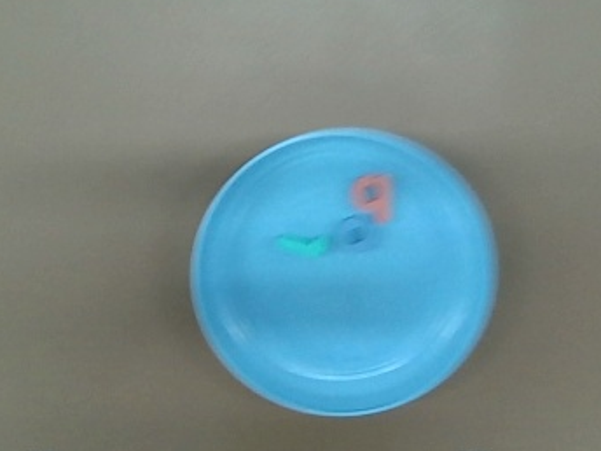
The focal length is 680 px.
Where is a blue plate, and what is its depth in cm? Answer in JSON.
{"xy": [345, 261], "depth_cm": 46.3}
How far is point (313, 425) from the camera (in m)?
0.497
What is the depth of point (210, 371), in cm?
49.0
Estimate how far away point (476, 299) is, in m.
0.452
